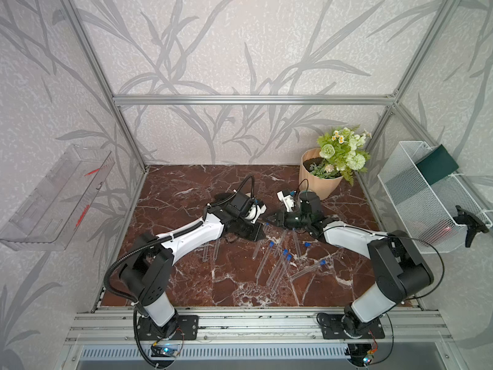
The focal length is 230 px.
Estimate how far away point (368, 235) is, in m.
0.54
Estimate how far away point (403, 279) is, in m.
0.46
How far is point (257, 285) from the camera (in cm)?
84.1
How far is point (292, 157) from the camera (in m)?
1.25
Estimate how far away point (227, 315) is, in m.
0.78
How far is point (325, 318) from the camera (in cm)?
76.1
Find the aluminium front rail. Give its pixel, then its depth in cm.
(277, 326), 76.6 cm
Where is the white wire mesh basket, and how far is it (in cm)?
(401, 176), 104.5 cm
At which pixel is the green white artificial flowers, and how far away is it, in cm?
(338, 160), 88.2 cm
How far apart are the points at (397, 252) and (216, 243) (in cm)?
62.9
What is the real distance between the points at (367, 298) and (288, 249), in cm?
37.0
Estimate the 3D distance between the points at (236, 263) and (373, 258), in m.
0.54
